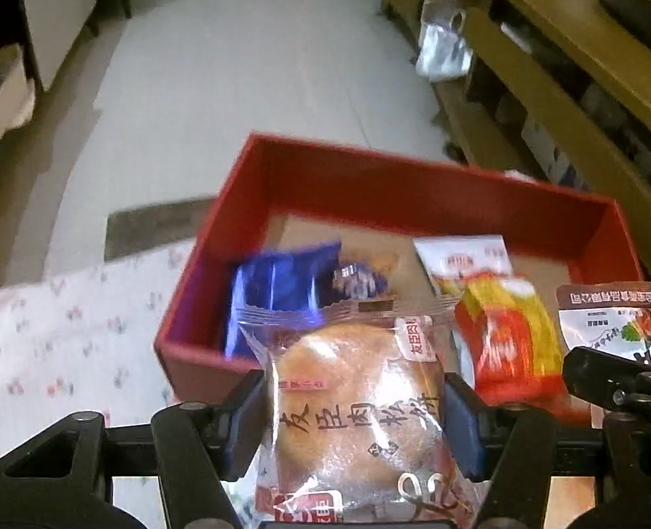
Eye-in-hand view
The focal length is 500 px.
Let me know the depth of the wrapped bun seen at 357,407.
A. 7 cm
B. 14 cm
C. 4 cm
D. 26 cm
B. 14 cm
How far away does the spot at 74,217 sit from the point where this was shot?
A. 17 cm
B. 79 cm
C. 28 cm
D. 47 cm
B. 79 cm
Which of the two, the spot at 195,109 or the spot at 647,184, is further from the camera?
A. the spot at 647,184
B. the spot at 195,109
B. the spot at 195,109
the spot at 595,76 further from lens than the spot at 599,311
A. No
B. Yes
B. Yes
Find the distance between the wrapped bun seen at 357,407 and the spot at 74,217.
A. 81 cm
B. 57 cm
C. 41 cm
A. 81 cm
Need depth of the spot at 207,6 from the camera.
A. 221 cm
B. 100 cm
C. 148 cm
C. 148 cm
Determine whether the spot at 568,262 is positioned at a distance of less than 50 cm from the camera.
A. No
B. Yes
B. Yes
